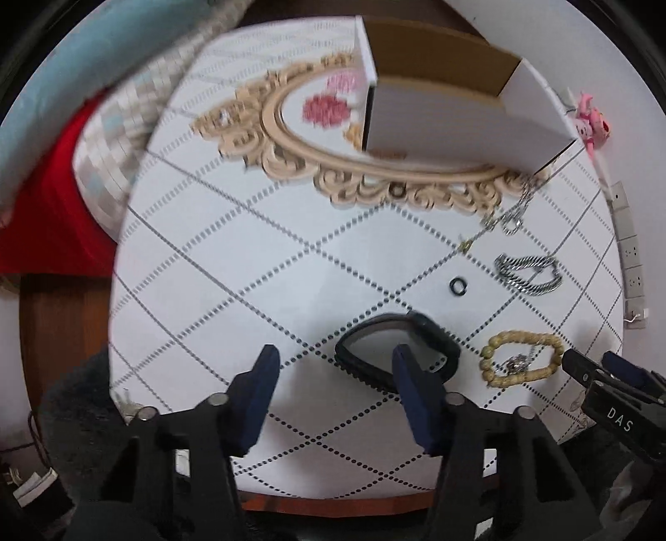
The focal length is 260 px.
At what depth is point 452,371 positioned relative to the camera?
0.487 feet

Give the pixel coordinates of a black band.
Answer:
(433, 337)

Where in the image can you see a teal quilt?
[63,83]

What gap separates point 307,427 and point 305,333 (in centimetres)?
6.7

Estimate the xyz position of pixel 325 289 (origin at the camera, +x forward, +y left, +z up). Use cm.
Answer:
(16.8, 0.6, -0.4)

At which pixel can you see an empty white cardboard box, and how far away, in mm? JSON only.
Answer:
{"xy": [458, 125], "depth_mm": 139}

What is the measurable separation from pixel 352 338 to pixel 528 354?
5.82 inches

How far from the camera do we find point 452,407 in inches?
2.81

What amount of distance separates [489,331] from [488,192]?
0.11m

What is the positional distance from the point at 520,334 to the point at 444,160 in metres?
0.15

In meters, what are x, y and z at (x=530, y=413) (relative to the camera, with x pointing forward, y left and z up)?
(0.060, -0.068, -0.045)

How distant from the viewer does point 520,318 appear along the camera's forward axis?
6.41 inches

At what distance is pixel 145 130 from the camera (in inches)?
8.52

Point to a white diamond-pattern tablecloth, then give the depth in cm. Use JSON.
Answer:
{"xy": [250, 258], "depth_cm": 17.2}

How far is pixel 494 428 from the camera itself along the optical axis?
62mm

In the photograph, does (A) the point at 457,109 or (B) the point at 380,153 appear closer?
(A) the point at 457,109

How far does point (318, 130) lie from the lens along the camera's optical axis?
0.19m

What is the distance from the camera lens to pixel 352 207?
0.577ft

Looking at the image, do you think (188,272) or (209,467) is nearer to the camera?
(209,467)

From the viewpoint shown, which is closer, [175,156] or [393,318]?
[393,318]

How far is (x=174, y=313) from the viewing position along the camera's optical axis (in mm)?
167
